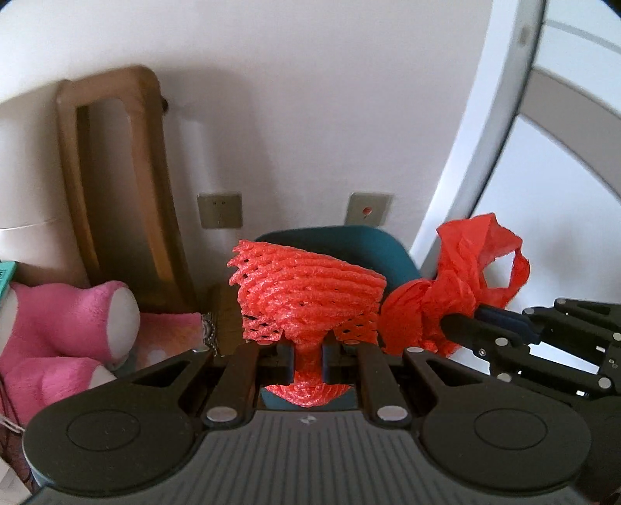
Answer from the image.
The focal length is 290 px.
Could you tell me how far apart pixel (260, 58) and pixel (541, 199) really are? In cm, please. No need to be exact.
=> Just about 48 centimeters.
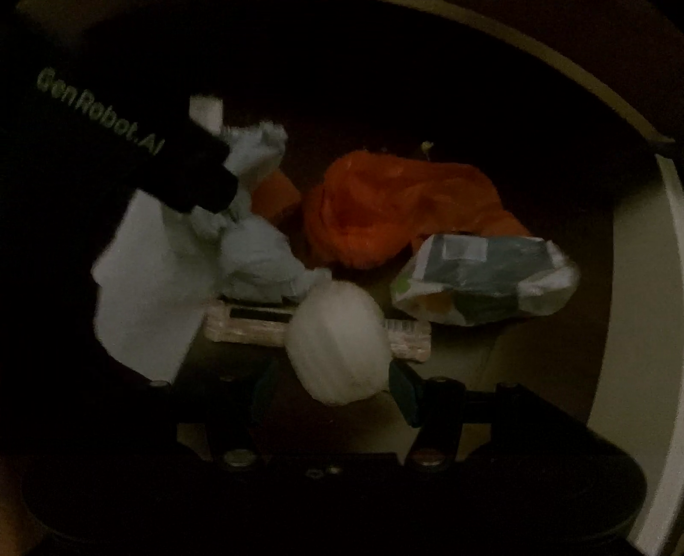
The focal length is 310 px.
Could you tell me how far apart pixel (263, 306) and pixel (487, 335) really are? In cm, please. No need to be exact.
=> Just about 19 centimeters.
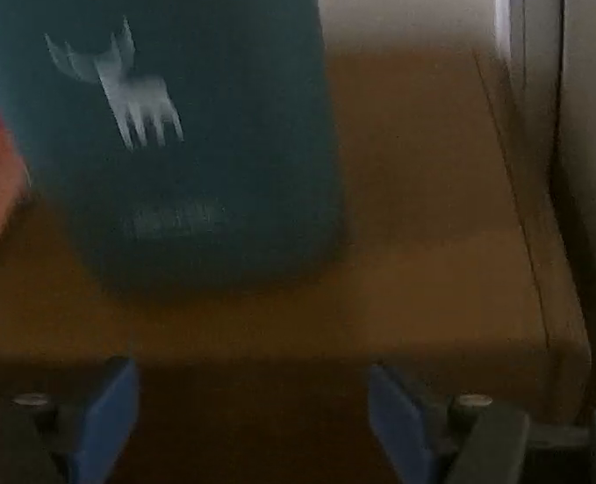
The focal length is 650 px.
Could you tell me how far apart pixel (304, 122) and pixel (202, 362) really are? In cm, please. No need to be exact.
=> Just about 18 centimeters.
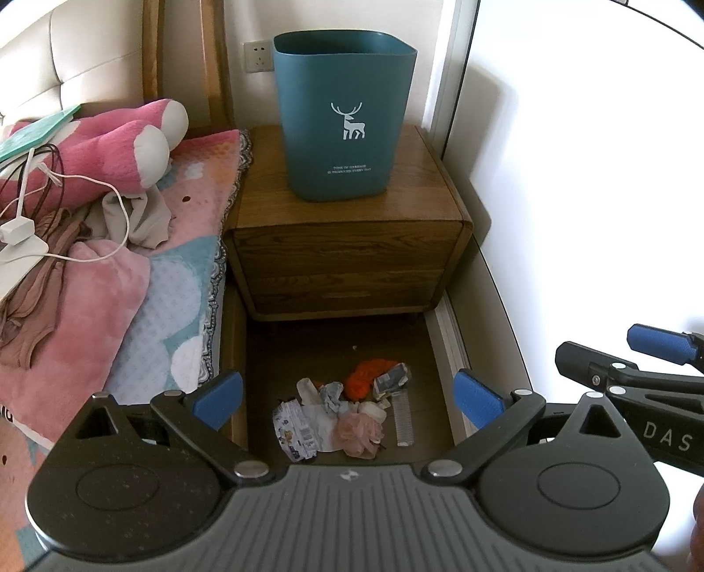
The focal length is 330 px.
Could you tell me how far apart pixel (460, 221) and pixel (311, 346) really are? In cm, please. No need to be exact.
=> Just about 57 centimeters.
